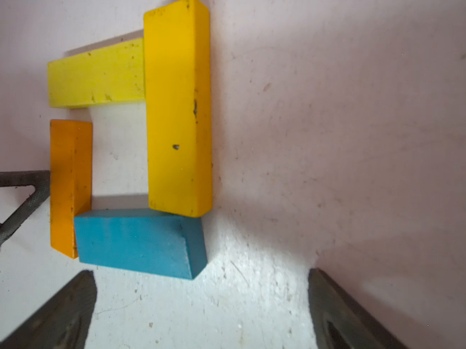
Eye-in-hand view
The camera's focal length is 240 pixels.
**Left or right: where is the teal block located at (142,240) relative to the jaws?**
left

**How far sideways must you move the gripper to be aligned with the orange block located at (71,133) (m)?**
left: 0.089

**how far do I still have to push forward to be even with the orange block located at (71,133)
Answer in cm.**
7.9

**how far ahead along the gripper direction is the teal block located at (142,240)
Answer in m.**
0.033

